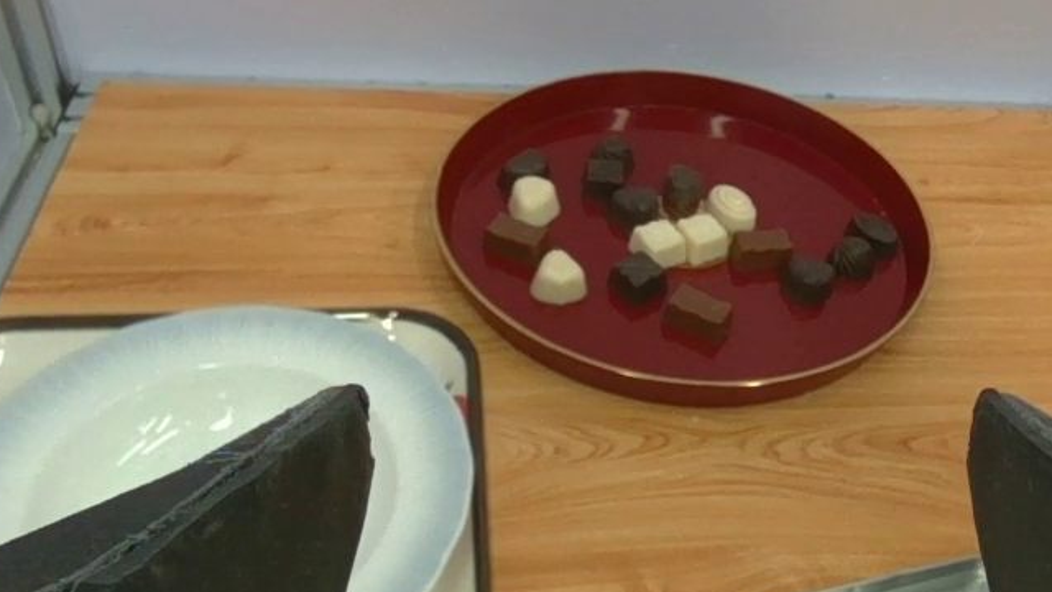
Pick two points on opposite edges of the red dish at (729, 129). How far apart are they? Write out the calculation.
Real size ≈ 29.5 cm
Opposite edges: (436, 198), (926, 279)
Size in pixels = sqrt((926 - 436)^2 + (279 - 198)^2) = 497 px
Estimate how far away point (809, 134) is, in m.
0.740
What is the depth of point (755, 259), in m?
0.640
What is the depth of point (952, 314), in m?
0.643
